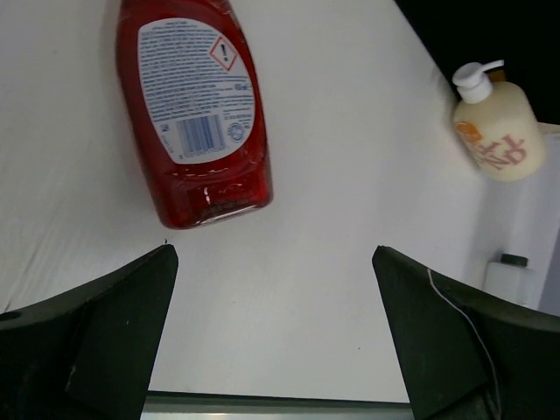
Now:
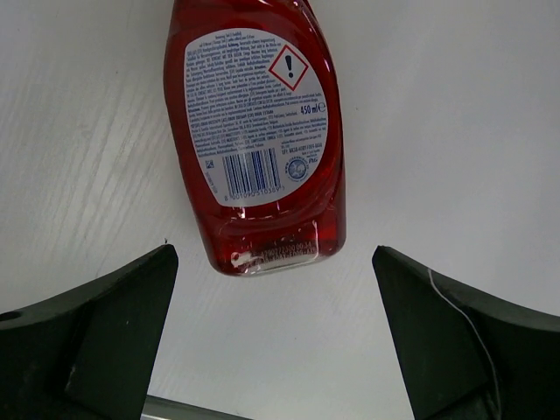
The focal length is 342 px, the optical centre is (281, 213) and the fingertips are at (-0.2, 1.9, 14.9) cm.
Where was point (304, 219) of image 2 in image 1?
[243, 173]
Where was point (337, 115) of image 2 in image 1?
[258, 96]
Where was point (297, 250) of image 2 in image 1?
[240, 200]
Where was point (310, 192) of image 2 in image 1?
[247, 152]
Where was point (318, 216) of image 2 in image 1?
[253, 172]
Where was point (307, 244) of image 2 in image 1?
[247, 195]
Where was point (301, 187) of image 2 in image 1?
[240, 147]
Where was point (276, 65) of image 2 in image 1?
[214, 50]
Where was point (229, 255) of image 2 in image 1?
[184, 207]
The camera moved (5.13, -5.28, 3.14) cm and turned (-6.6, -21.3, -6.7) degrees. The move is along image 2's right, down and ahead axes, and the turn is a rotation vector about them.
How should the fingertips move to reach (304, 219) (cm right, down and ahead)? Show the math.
Match in image 1: (243, 173)
Lens distortion: small
Without the rotation = (243, 173) rotated by (6.6, 21.3, 6.7) degrees = (381, 133)
Disparity in y = 133 − 219 = -86 px
Pixels from centre = 133 − 213 = -80 px
Depth = (focal length × move down − pixels from centre × move ahead) ÷ disparity = (342 × (-5.28) − (-80) × 3.14) ÷ (-86) = (-1805.76 − (-251.2)) ÷ (-86) = -1554.56 ÷ (-86) = 18.1 cm
Right of the camera = (x − centre x) × depth ÷ focal length = (304 − 281) × 18.1 ÷ 342 = 1.2 cm
Down from the camera = (y − centre y) × depth ÷ focal length = (219 − 213) × 18.1 ÷ 342 = 0.3 cm
Offset = (right, down, depth) − fingertips = (1.2, 0.3, 18.1) − (-0.2, 1.9, 14.9) = (1.4, -1.6, 3.2) cm
Between the fingers? no
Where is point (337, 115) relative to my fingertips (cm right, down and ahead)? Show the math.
Match in image 1: (258, 96)
Lens distortion: small
Without the rotation = (258, 96) rotated by (6.6, 21.3, 6.7) degrees = (409, 47)
Disparity in x = 409 − 337 = 72 px
Pixels from centre = 409 − 281 = 128 px
Depth = (focal length × move right − pixels from centre × move ahead) ÷ disparity = (342 × 5.13 − 128 × 3.14) ÷ 72 = (1754.46 − 401.92) ÷ 72 = 1352.54 ÷ 72 = 18.8 cm
Right of the camera = (x − centre x) × depth ÷ focal length = (337 − 281) × 18.8 ÷ 342 = 3.1 cm
Down from the camera = (y − centre y) × depth ÷ focal length = (115 − 213) × 18.8 ÷ 342 = -5.4 cm
Offset = (right, down, depth) − fingertips = (3.1, -5.4, 18.8) − (-0.2, 1.9, 14.9) = (3.3, -7.3, 3.9) cm
Between the fingers? no
